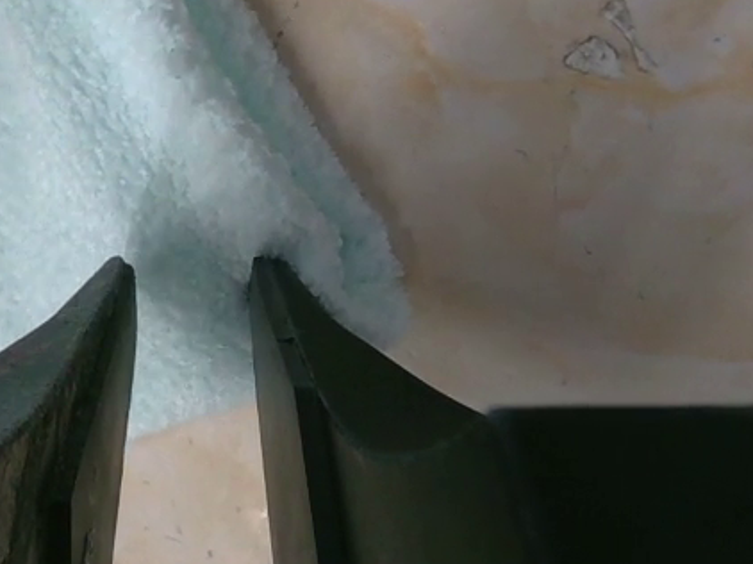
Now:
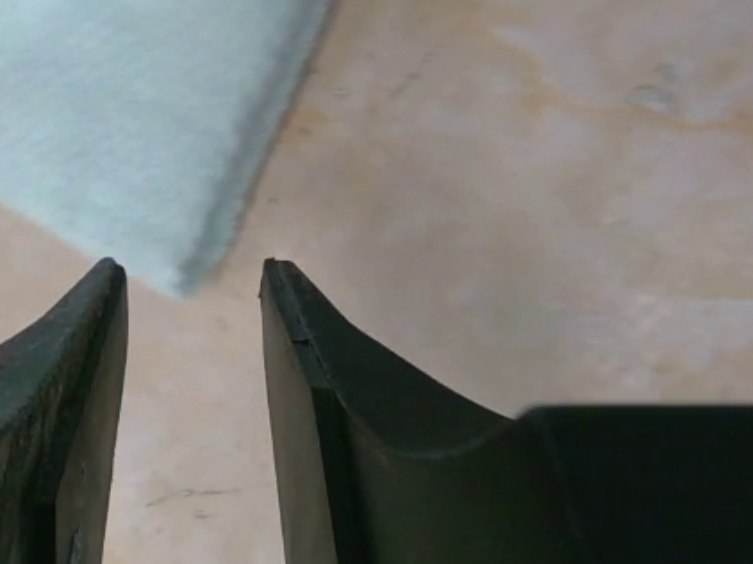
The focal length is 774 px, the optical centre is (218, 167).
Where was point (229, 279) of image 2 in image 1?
hidden
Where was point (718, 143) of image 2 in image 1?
[718, 115]
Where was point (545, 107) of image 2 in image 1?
[442, 90]
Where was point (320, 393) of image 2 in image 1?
on the gripper
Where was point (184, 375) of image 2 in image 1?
hidden
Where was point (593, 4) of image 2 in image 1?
out of view
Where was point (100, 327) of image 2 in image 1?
on the gripper
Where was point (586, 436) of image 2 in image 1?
on the gripper
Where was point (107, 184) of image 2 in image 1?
out of view
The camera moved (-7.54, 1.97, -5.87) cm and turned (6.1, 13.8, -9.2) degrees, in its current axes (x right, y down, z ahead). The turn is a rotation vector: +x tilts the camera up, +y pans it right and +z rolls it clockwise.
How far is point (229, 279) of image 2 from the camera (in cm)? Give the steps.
Match in image 1: hidden, so can't triangulate
Depth by eye: about 22.5 cm
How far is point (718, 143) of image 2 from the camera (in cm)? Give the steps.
Match in image 1: (718, 115)
Lens distortion: small
Without the rotation = (718, 115) rotated by (-6.1, -13.8, 9.2) degrees = (483, 257)
Parallax in x = 483 - 718 = -235 px
Pixels from centre = 483 - 218 = 265 px
Depth = (focal length * move right - pixels from centre * move ahead) / parallax = (774 * (-7.54) - 265 * (-5.87)) / (-235) = (-5835.96 - (-1555.55)) / (-235) = -4280.41 / (-235) = 18.2 cm
